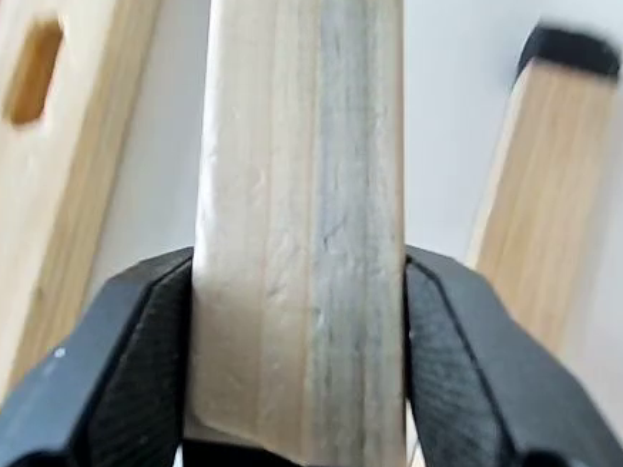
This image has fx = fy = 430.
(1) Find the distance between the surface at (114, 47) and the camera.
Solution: 125 millimetres.
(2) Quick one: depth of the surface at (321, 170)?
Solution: 84 millimetres.
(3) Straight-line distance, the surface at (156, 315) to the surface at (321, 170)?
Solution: 40 millimetres.
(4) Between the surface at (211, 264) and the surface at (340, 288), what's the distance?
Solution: 24 millimetres.
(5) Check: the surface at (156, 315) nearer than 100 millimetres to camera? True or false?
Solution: True.
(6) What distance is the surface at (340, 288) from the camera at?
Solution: 79 millimetres.
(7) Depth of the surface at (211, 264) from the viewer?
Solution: 80 millimetres.
